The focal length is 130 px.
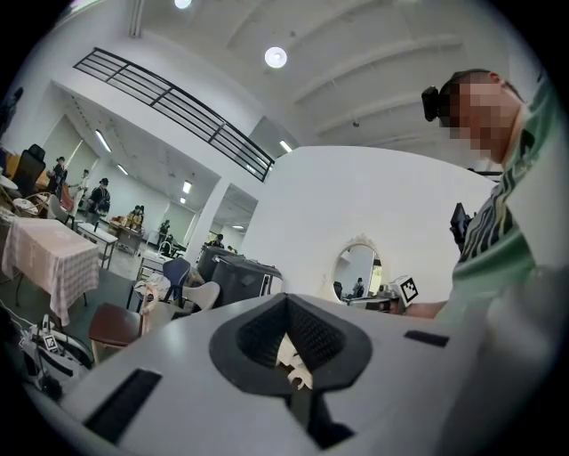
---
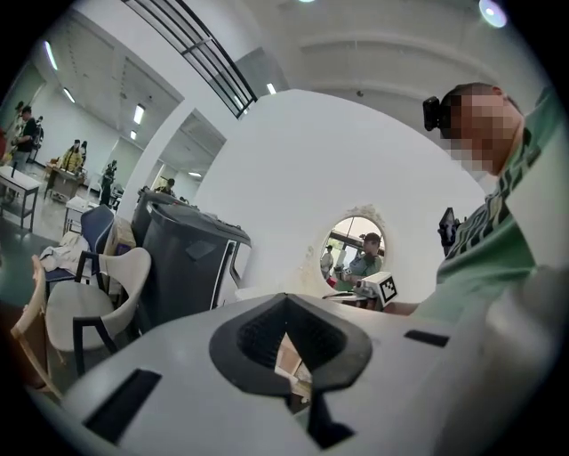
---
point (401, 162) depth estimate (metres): 0.9
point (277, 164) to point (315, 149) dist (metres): 0.4
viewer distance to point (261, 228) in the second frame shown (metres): 1.2
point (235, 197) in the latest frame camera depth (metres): 1.5
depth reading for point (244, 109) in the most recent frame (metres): 2.2
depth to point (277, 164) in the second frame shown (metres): 1.4
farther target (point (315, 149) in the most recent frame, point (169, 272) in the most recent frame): point (315, 149) in the most recent frame
